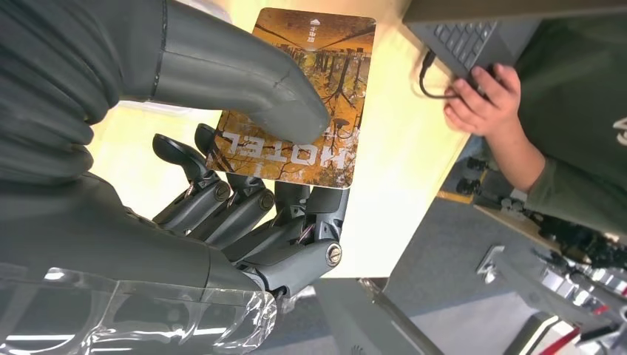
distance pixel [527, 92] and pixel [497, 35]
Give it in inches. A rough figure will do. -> 10 in
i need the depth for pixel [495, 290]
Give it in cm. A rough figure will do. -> 379 cm
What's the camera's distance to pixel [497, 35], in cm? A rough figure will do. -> 44 cm
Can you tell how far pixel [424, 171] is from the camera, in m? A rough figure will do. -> 0.55 m
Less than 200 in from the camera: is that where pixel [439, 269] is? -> yes
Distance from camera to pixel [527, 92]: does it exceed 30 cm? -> yes
